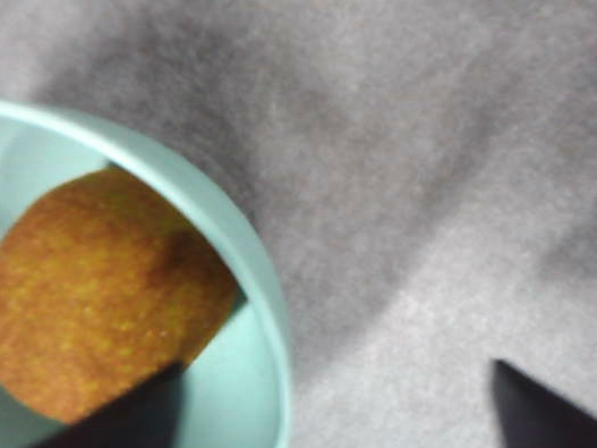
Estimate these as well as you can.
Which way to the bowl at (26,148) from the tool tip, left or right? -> Left.
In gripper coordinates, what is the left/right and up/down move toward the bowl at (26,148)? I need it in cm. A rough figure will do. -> Left 8 centimetres / up 5 centimetres.
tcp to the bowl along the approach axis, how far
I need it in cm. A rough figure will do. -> About 3 centimetres.
